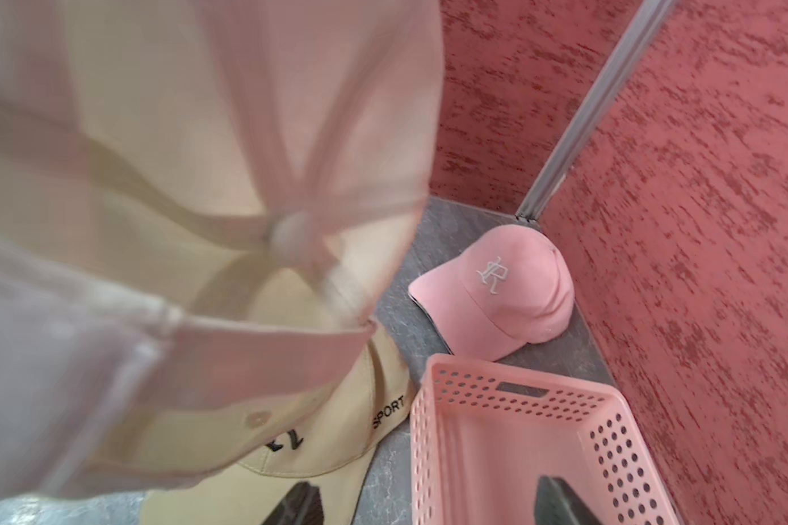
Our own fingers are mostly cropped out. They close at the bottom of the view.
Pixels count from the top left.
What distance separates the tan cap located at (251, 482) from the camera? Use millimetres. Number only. 312
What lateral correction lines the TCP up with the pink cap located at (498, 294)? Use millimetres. right: 99
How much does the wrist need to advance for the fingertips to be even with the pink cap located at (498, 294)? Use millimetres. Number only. 404
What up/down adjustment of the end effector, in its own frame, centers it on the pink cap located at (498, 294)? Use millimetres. down: 159
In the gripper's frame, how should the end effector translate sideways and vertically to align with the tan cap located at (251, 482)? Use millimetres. left: 143, then down: 186
